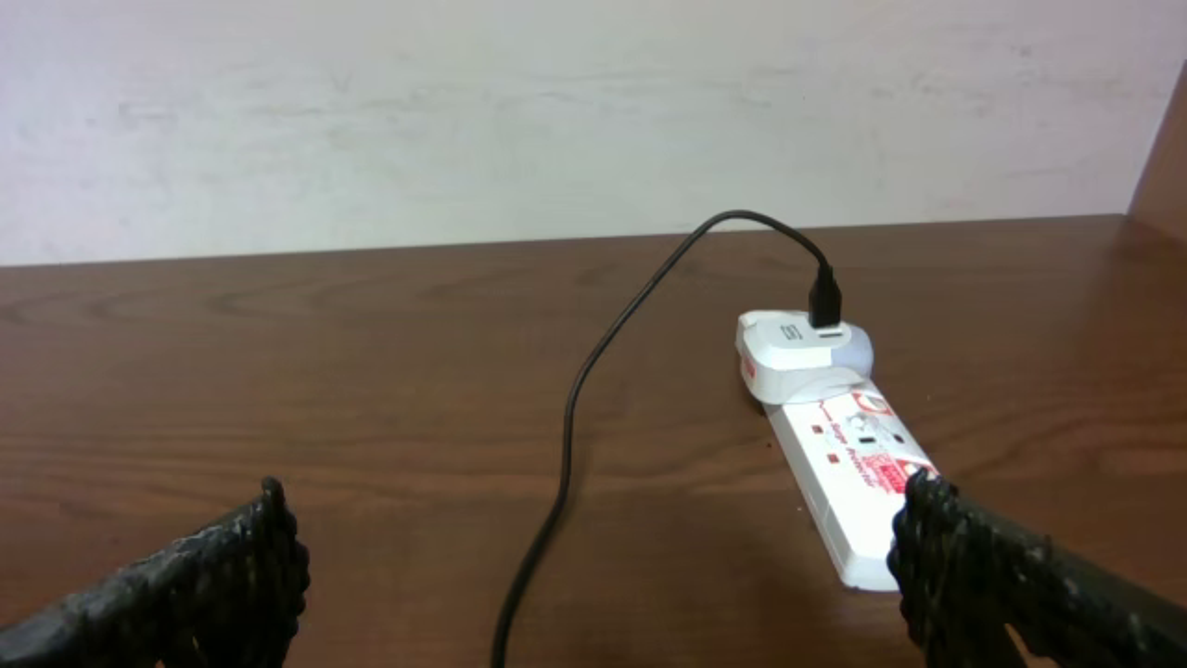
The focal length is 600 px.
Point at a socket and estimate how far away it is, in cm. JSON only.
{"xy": [844, 442], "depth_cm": 30.6}
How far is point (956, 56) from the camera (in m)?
0.535
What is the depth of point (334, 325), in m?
0.487
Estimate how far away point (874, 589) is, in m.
0.261
